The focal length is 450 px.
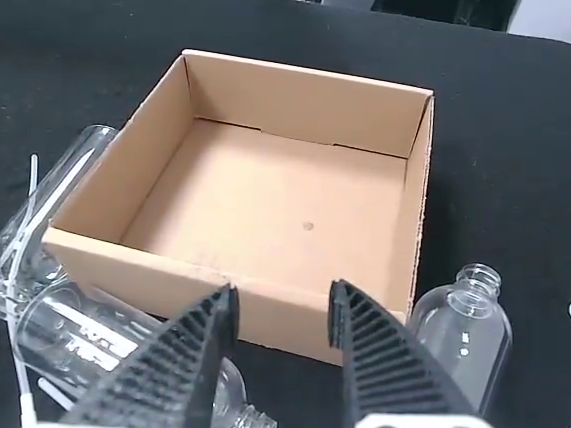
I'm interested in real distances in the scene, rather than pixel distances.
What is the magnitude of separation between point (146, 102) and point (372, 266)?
15.2 centimetres

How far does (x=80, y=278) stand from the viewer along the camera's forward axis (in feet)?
0.668

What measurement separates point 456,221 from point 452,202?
14 mm

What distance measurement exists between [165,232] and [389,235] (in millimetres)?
127

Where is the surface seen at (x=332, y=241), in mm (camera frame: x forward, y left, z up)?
(252, -26, -15)

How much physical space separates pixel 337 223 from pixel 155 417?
18.9 cm

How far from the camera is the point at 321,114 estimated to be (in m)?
0.282

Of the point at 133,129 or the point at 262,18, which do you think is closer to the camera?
the point at 133,129

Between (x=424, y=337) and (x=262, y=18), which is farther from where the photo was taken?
(x=262, y=18)

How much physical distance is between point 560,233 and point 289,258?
0.153 meters

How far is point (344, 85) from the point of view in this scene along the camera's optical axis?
26.1 cm

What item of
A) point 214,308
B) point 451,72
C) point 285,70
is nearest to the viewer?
point 214,308

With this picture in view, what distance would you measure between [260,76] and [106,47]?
175mm

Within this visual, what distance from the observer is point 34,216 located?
0.764ft

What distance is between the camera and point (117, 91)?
0.339 meters

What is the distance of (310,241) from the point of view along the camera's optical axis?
253 mm

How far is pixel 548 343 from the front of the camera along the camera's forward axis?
0.217 meters

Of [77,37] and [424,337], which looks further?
[77,37]

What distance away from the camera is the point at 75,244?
18.5cm

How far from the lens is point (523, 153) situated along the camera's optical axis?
0.974 ft

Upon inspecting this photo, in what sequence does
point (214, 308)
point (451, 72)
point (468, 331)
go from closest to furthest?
point (214, 308), point (468, 331), point (451, 72)

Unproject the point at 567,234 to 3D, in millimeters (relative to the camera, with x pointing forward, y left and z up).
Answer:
(257, -158, -11)

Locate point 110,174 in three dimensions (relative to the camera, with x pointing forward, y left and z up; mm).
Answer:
(233, 90, 20)
